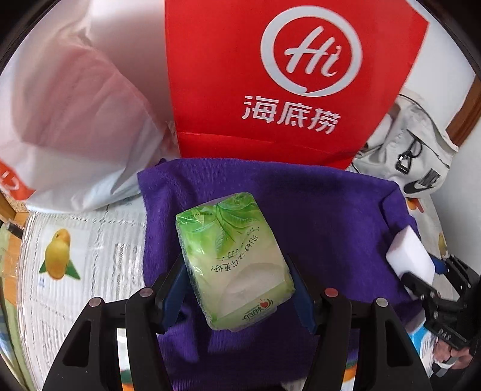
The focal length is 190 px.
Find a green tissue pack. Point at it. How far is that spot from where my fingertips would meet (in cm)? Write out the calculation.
Where the fingertips would meet: pixel (237, 256), depth ≈ 13.1 cm
Green tissue pack: pixel (233, 262), depth ≈ 10.0 cm
Forward = object depth − fingertip depth = 10.0 − 13.1 = -3.1 cm
Right of the fingertips ≈ -0.2 cm
Down from the fingertips ≈ -0.5 cm
Straight-line distance = √(forward² + right² + down²) = √((-3.1)² + (-0.2)² + (-0.5)²) = 3.1 cm
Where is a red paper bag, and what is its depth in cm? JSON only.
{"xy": [270, 75], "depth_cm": 11.6}
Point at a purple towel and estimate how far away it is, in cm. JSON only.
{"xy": [315, 210], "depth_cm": 20.7}
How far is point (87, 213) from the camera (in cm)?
16.7
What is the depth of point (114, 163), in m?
0.136
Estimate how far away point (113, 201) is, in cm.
16.3
